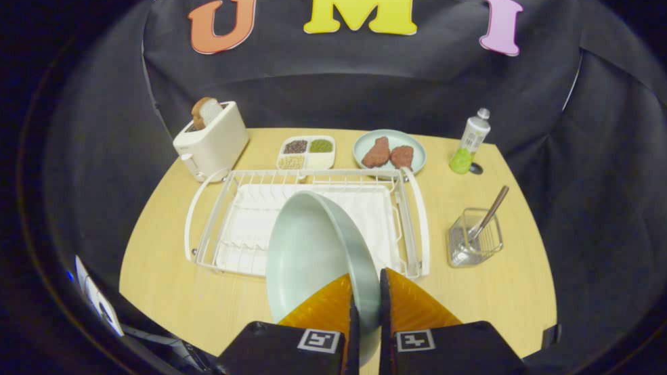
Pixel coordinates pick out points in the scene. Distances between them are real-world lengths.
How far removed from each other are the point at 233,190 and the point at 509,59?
1.010 meters

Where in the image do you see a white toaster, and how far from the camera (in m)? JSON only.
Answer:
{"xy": [212, 139], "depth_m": 0.484}

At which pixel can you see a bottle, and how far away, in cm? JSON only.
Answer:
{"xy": [471, 140], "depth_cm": 45.1}

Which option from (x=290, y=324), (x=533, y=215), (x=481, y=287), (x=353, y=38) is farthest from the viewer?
(x=533, y=215)

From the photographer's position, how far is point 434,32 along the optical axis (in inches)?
17.74

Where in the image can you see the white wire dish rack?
(412, 221)

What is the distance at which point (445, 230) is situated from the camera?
0.432 m

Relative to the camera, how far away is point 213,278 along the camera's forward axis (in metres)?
0.379

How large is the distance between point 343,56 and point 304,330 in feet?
2.447

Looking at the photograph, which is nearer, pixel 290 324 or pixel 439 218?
pixel 290 324

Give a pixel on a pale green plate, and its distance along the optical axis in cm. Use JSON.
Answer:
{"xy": [313, 256], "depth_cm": 22.6}

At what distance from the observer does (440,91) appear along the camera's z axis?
61.8 cm

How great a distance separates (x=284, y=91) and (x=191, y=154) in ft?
1.365

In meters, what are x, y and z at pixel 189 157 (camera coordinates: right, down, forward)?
(-0.384, -0.086, 0.471)

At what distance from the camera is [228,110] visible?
1.773 ft

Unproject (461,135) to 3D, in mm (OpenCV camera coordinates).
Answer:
(503, -246, 742)

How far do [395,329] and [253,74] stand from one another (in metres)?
0.843

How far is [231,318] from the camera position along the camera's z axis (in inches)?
12.42

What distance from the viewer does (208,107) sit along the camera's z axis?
48.2cm

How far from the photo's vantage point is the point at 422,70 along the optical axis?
57.3 cm

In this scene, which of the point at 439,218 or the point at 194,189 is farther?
the point at 194,189

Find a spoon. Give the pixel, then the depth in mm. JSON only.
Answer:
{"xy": [490, 212], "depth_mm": 317}

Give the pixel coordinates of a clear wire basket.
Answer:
[475,241]
